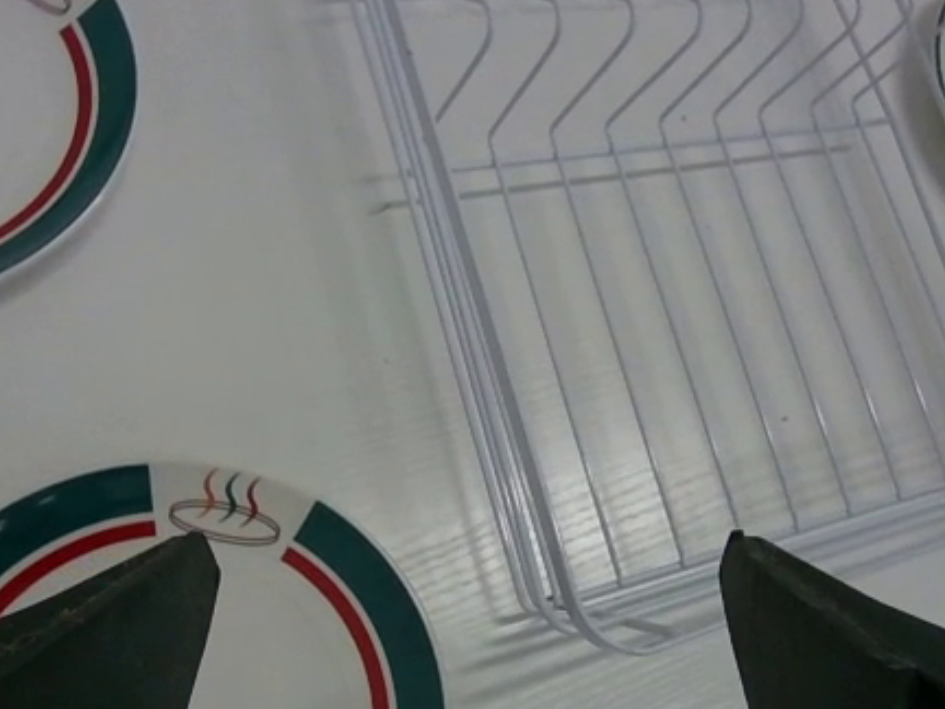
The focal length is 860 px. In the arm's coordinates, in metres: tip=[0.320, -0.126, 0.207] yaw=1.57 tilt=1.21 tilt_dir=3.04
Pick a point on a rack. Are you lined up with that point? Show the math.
Rack: at (740, 300)
Going straight down, the gripper lands at: (350, 655)
Error right in the image ≈ 0.185 m
Error up in the image ≈ 0.174 m
Image right, in the arm's axes = (cos(yaw), sin(yaw)) = (cos(1.57), sin(1.57)) = (0.001, 1.000)
Image up, in the arm's axes = (-sin(yaw), cos(yaw)) = (-1.000, 0.001)
Move = error right · image right + error up · image up = 0.185 · (0.001, 1.000) + 0.174 · (-1.000, 0.001) = (-0.174, 0.185) m
New position = tip + move = (0.320, -0.126) + (-0.174, 0.185) = (0.146, 0.059) m
Distance to move = √((-0.174)² + 0.185²) = 0.254 m
Lined up (within 0.02 m)? 0.254 ≥ 0.02, so no
